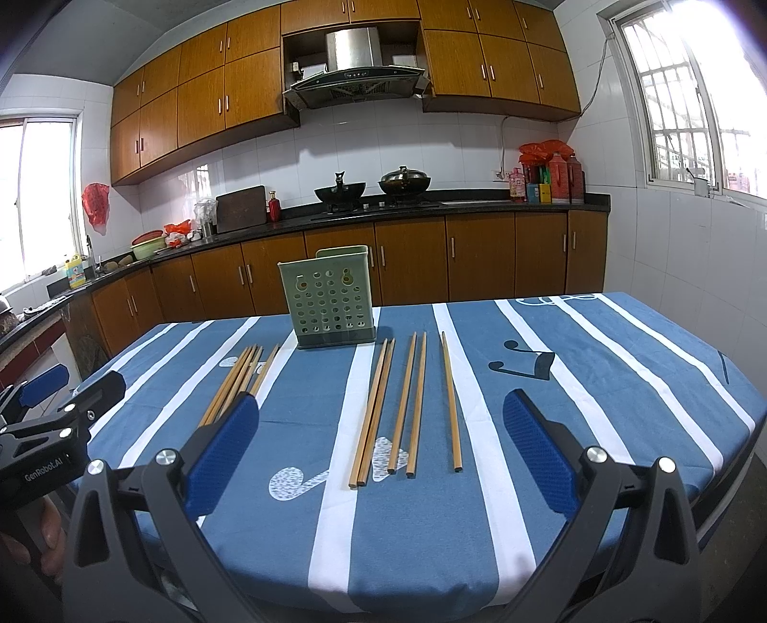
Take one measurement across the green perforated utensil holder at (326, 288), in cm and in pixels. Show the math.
Physical size: about 12.7 cm
Edges: (287, 301), (370, 293)
Size in the image = sqrt((370 - 287)^2 + (301 - 293)^2) = 83 px
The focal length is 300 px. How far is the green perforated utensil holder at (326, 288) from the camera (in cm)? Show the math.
Distance = focal length * physical size / size in the image = 300 * 12.7 / 83 = 45.9 cm
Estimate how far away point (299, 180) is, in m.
1.892
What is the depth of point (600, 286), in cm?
163.0
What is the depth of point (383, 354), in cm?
41.6
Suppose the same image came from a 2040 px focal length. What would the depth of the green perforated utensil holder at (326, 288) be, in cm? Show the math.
Distance = focal length * physical size / size in the image = 2040 * 12.7 / 83 = 312.1 cm
